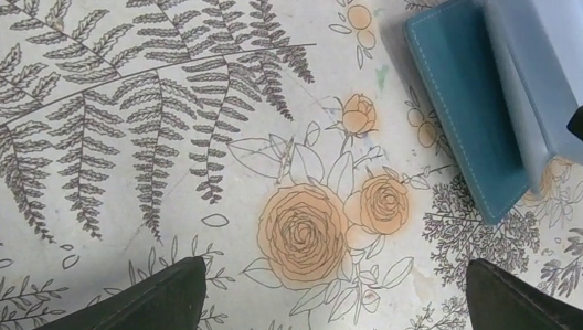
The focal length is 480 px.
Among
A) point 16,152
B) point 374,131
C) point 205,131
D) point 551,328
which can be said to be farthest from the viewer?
point 374,131

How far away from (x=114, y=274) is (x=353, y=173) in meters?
0.098

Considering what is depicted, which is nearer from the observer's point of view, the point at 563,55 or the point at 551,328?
the point at 551,328

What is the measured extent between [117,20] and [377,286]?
137 mm

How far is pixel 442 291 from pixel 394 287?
28mm

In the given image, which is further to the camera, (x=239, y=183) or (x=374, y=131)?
(x=374, y=131)

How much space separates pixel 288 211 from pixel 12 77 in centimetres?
9.6

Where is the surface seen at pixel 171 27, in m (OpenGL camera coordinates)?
(-0.040, 0.047, -0.173)

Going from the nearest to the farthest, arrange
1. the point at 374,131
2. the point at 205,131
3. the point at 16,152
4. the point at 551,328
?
the point at 551,328, the point at 16,152, the point at 205,131, the point at 374,131

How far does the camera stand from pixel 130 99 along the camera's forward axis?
16.3 cm

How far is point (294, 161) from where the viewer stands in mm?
186

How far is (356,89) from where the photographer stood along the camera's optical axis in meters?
0.205

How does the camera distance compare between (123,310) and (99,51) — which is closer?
(123,310)

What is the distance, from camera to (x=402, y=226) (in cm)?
20.5

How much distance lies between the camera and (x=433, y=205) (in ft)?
0.706

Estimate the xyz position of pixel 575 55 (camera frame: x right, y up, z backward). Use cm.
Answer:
(13.9, 5.4, -22.2)

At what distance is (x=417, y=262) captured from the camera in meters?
0.206

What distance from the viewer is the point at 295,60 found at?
0.636 feet

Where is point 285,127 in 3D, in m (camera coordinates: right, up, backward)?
(-0.002, 0.014, -0.187)

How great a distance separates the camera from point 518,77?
0.221 m

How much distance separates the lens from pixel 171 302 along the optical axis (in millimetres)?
122

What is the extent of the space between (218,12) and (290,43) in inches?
1.18

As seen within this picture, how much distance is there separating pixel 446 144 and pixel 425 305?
0.078 meters
